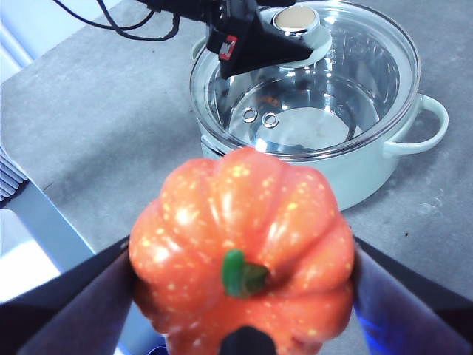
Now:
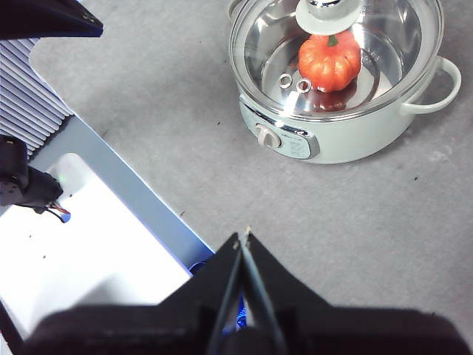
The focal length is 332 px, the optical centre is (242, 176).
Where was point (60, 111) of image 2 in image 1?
[18, 174]
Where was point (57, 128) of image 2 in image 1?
[12, 192]
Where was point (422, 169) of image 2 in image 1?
[412, 224]
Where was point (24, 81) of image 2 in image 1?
out of view
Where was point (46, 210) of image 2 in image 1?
out of view
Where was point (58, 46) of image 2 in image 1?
[11, 97]
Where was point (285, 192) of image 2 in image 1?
hidden
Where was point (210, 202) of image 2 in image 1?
hidden
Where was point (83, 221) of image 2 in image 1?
[3, 293]
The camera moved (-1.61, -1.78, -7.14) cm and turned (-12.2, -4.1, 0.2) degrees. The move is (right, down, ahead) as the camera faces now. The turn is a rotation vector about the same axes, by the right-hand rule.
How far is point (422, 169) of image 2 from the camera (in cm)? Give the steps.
Match in image 1: (412, 224)
Lens distortion: small
With the camera's turn undone = (412, 224) rotated by (12.2, 4.1, -0.2) degrees = (442, 153)
Shift in x = 442 − 422 = 20 px
Pixels from centre = 442 − 242 = 200 px
Depth = (focal length × move right − pixels from centre × move ahead) / shift = (332 × (-1.61) − 200 × (-7.14)) / 20 = (-534.52 − (-1428)) / 20 = 893.48 / 20 = 44.7 cm
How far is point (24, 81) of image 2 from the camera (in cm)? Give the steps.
Match in image 1: out of view, so can't triangulate
Depth by eye ≈ 133.8 cm
